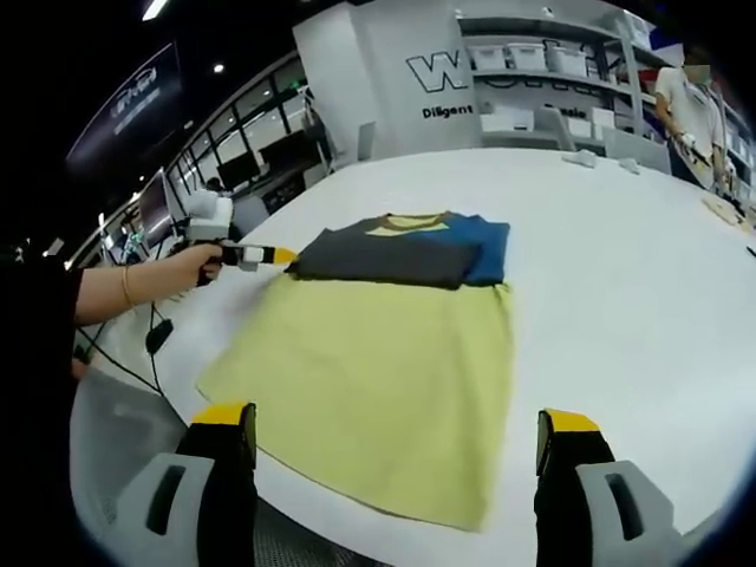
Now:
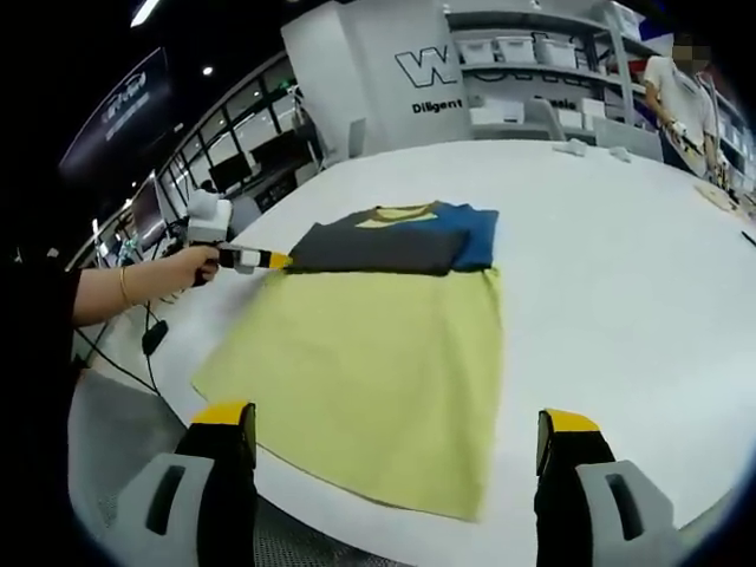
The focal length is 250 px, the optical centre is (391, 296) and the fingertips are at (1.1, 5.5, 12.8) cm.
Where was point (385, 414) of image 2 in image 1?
[393, 424]
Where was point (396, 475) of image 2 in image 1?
[401, 483]
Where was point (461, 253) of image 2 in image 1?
[472, 267]
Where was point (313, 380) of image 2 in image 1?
[320, 388]
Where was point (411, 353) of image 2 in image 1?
[421, 366]
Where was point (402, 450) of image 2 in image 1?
[409, 460]
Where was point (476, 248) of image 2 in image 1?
[488, 262]
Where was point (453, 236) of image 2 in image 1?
[464, 249]
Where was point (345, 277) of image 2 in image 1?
[355, 285]
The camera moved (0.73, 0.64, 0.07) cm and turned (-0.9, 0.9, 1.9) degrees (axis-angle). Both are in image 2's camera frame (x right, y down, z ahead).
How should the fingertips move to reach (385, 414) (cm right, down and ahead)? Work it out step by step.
Match in image 1: (393, 424)
Lens distortion: small
Corrected for the turn = (393, 424) rotated by (0.9, -0.9, -1.9) degrees = (393, 419)
Disparity in x = 393 - 385 = 8 px, too small to triangulate
Estimated depth ~ 17.9 cm
Right of the camera ~ -0.5 cm
Down from the camera ~ 9.2 cm
Offset = (right, down, depth) - fingertips = (-0.5, 9.2, 17.9) - (1.1, 5.5, 12.8) = (-1.6, 3.7, 5.1) cm
Between the fingers? no
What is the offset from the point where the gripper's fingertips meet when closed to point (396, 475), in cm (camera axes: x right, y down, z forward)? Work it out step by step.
Match in image 1: (401, 483)
Lens distortion: too large to triangulate
Estimated depth ~ 14.0 cm
Right of the camera ~ 0.3 cm
Down from the camera ~ 12.4 cm
Offset = (right, down, depth) - fingertips = (0.3, 12.4, 14.0) - (1.1, 5.5, 12.8) = (-0.8, 6.9, 1.2) cm
Between the fingers? no
